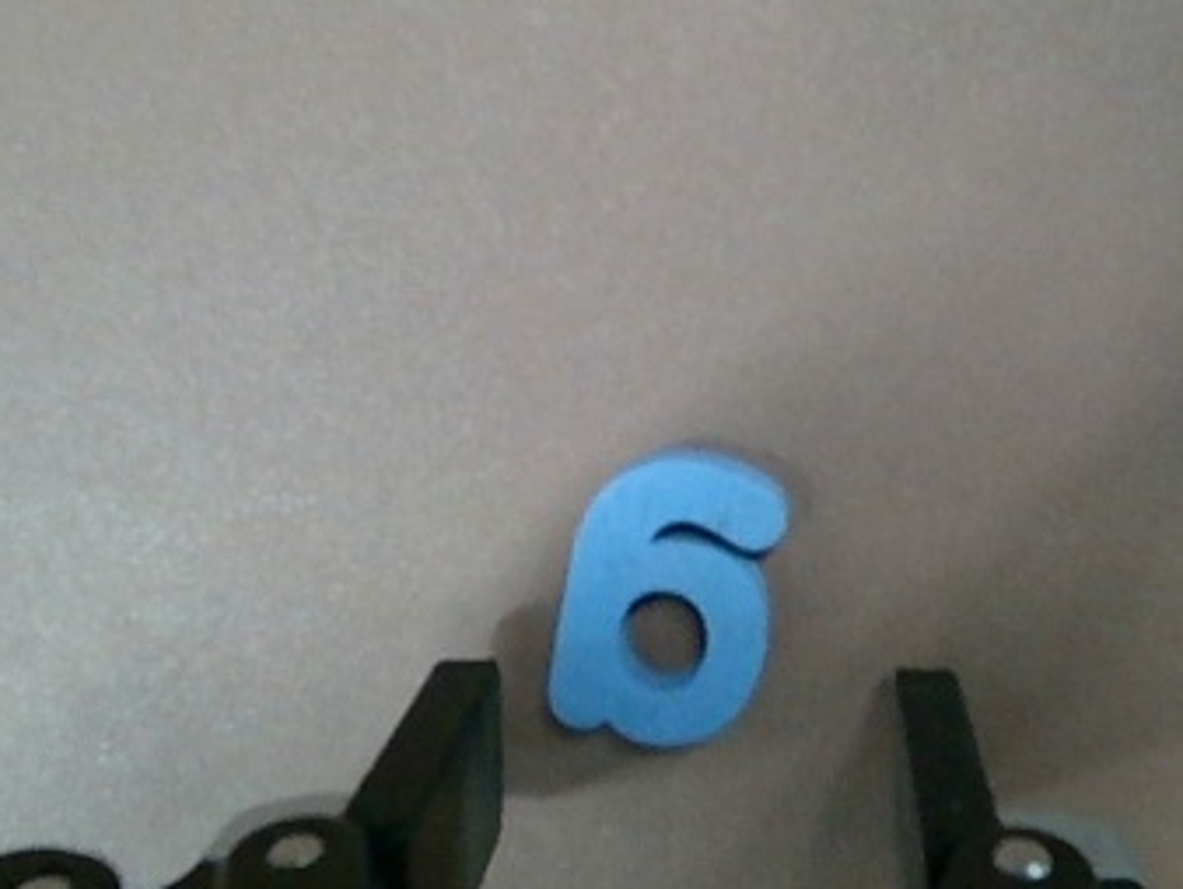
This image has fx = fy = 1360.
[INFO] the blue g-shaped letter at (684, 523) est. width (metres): 0.023
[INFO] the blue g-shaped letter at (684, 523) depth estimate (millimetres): 154
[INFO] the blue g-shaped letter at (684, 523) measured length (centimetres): 3.4
